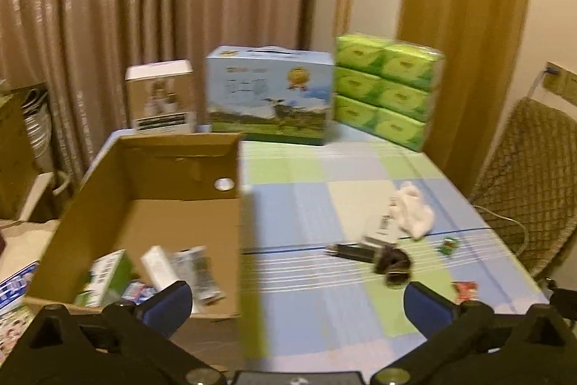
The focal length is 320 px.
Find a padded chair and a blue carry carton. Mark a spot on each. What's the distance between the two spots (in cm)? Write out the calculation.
Padded chair: at (542, 186), depth ≈ 78.0 cm
Blue carry carton: at (271, 97), depth ≈ 69.1 cm
Difference across the image ≈ 82.4 cm
Depth difference = 78.0 - 69.1 = 8.9 cm
Straight-line distance = √(difference across the image² + depth difference²) = √(82.4² + 8.9²) = 82.9 cm
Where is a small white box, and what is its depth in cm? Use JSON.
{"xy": [379, 231], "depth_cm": 49.5}
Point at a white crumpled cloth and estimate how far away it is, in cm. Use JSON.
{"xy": [414, 212], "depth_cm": 53.4}
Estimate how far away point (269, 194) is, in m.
0.600
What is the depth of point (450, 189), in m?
0.668
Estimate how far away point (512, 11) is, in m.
0.748
